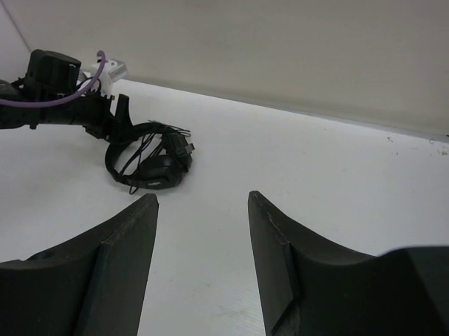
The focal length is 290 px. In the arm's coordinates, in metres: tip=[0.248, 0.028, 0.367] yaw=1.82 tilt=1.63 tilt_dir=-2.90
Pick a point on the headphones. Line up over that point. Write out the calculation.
Headphones: at (159, 172)
Spot straight below the gripper: below the image
Error right in the image: about -0.121 m
Error up in the image: about 0.274 m
Image right, in the arm's axes = (cos(yaw), sin(yaw)) = (cos(1.82), sin(1.82)) = (-0.247, 0.969)
Image up, in the arm's axes = (-sin(yaw), cos(yaw)) = (-0.969, -0.247)
Move = error right * image right + error up * image up = -0.121 * (-0.247, 0.969) + 0.274 * (-0.969, -0.247) = (-0.236, -0.185) m
New position = tip + move = (0.248, 0.028) + (-0.236, -0.185) = (0.012, -0.157) m
Length of the move = sqrt((-0.236)^2 + (-0.185)^2) = 0.300 m
Lined up to begin with (within 0.02 m)? 0.300 >= 0.02, so no
